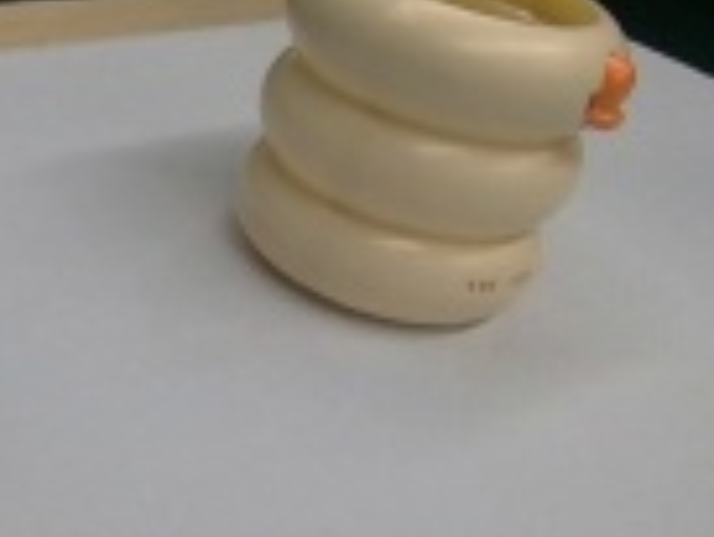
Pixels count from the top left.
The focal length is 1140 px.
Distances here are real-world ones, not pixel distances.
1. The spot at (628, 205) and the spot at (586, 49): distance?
0.185 m
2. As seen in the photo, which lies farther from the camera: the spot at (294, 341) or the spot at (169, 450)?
The spot at (294, 341)
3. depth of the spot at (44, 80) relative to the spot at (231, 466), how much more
0.166 m
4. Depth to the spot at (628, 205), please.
0.517 m
